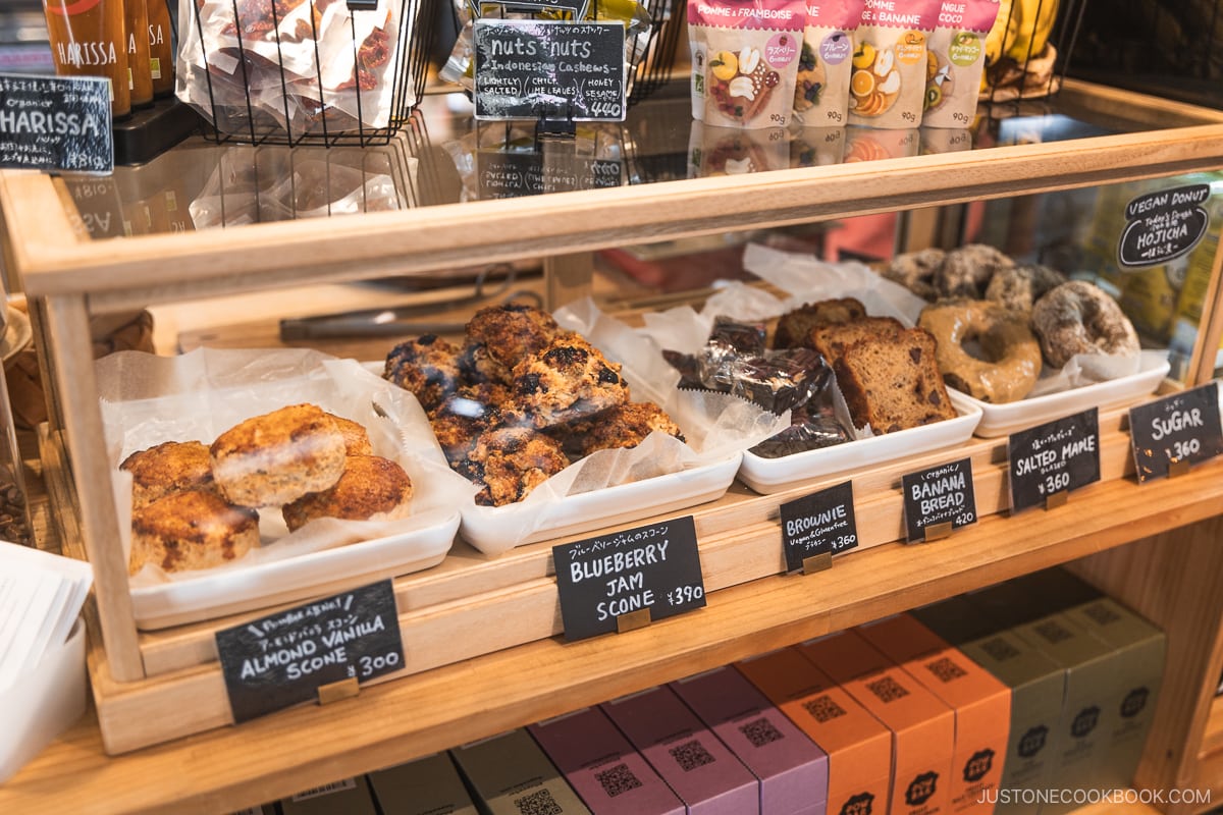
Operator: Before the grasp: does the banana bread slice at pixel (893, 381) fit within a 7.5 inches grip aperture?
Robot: yep
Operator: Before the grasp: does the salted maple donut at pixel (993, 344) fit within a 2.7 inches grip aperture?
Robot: nope
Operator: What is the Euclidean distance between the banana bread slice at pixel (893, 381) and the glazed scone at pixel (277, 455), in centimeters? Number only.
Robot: 40.8
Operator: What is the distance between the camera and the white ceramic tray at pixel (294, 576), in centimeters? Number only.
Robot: 87.3
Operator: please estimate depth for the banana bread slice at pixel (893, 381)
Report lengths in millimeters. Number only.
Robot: 1069
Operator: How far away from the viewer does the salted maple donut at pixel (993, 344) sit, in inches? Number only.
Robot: 45.8
